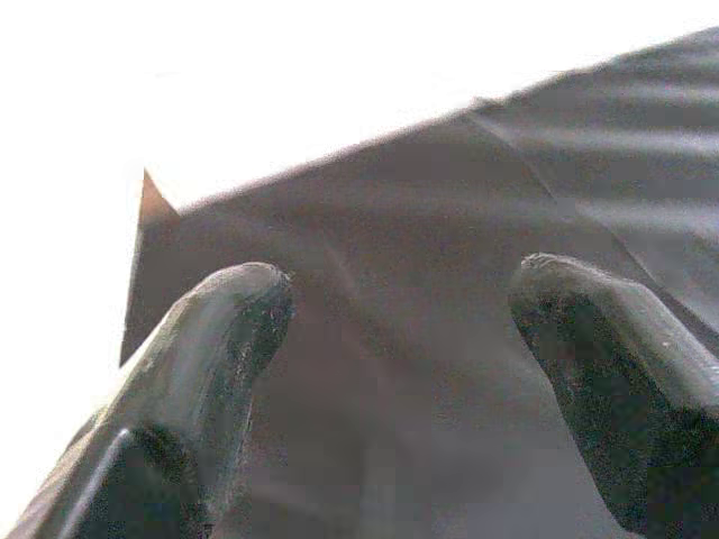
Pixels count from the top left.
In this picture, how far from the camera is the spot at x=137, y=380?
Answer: approximately 6.1 centimeters
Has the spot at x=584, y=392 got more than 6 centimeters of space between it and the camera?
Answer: yes
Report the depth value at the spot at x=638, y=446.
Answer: approximately 6.3 centimeters
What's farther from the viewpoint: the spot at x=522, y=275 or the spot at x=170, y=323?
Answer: the spot at x=522, y=275
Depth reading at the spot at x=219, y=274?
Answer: approximately 8.8 centimeters
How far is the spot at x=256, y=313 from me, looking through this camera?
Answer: approximately 7.9 centimeters
